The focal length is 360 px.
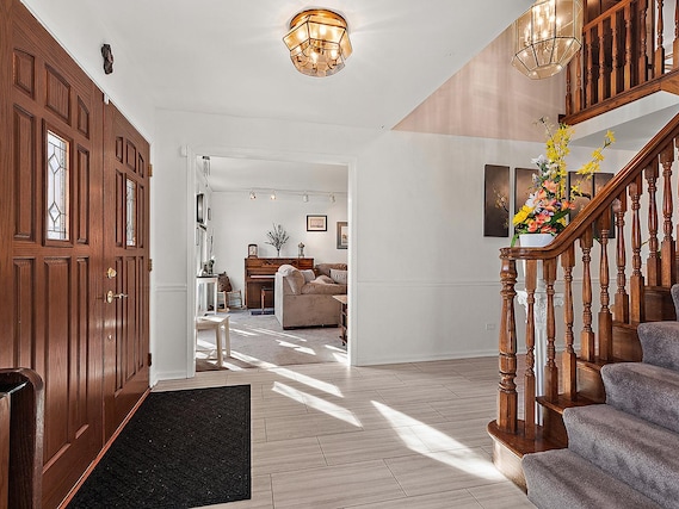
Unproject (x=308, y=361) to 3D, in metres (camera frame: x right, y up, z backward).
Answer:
(-0.35, -1.19, -3.99)

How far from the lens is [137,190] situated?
9.15ft

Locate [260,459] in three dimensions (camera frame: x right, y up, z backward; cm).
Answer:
(-47, -121, -211)

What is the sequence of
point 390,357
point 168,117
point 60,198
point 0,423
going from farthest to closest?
1. point 390,357
2. point 168,117
3. point 60,198
4. point 0,423

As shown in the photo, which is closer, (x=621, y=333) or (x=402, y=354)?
(x=621, y=333)

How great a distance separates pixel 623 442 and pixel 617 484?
6.4 inches

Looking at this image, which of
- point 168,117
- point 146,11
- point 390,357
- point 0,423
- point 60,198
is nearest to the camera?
point 0,423

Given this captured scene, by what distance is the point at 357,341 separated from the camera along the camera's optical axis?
386 cm

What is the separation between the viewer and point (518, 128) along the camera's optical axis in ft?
14.3

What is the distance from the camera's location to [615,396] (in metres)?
1.77

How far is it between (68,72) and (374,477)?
2.58 meters

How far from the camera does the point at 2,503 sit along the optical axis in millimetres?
1168

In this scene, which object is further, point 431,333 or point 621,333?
point 431,333

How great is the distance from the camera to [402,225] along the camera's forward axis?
4036 mm

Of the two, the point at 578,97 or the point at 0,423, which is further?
the point at 578,97

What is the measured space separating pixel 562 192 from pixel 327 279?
15.4 feet

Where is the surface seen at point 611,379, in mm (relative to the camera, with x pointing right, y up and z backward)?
(1307, -603, -1784)

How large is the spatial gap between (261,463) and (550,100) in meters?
4.91

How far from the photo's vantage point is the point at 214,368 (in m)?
3.67

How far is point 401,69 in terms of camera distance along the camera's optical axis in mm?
2619

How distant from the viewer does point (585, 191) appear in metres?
4.66

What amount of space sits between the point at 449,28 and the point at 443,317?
114 inches

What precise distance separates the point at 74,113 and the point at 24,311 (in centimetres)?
100
